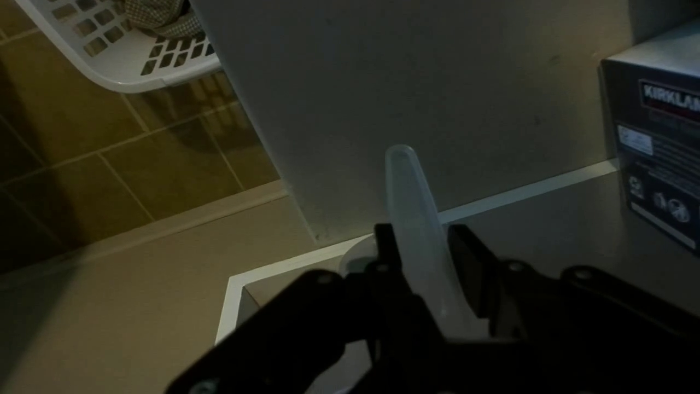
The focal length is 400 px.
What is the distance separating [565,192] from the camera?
0.274 metres

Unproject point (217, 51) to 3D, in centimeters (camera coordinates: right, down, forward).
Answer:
(-7.2, -7.8, 21.2)

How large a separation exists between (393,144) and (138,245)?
115.5 cm

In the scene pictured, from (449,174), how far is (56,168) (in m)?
1.198

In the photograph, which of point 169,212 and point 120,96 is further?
point 169,212

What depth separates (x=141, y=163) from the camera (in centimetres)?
111.0

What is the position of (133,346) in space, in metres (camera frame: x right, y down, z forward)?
(-0.478, 0.319, 0.873)

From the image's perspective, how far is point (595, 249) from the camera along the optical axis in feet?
0.991

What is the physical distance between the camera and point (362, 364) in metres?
0.345

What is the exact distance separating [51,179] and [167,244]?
355 millimetres

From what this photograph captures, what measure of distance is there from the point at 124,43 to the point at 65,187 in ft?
1.723

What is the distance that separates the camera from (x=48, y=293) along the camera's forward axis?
1123mm

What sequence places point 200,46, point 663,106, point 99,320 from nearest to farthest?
point 663,106, point 200,46, point 99,320

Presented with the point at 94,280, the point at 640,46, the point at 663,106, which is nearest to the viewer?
the point at 663,106

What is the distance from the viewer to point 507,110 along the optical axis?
24.3 cm

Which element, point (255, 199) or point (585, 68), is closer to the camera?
point (585, 68)

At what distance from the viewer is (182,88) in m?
1.007

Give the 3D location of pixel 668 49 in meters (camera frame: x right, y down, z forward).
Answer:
(0.156, -0.074, 0.199)

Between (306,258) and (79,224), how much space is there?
119.3 centimetres

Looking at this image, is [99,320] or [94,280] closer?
[99,320]

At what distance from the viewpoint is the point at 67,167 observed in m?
1.091

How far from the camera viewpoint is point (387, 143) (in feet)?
0.823

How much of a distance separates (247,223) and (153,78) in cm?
47.6
